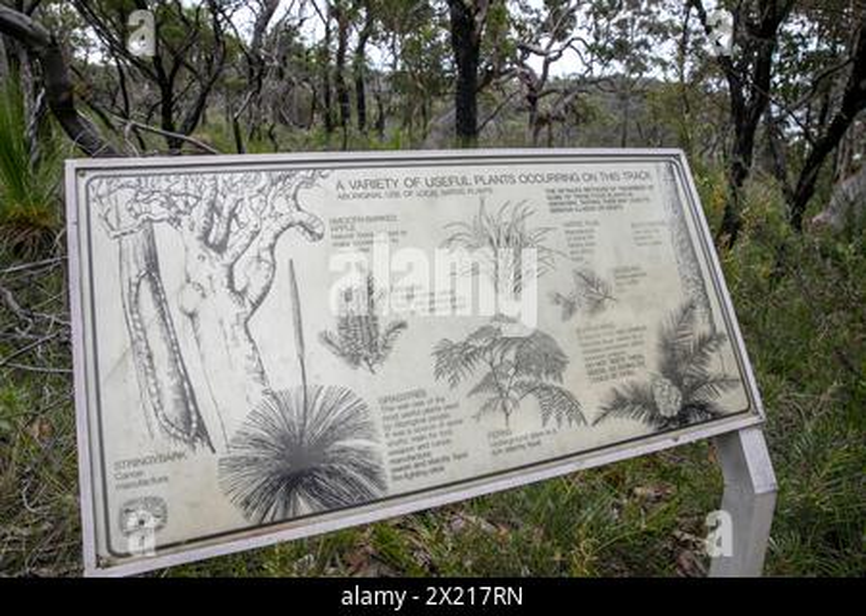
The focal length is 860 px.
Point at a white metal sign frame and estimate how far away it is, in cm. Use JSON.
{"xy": [730, 428], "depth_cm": 103.8}
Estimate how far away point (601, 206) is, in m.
1.06
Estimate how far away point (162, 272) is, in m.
0.85
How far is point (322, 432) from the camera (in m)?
0.86
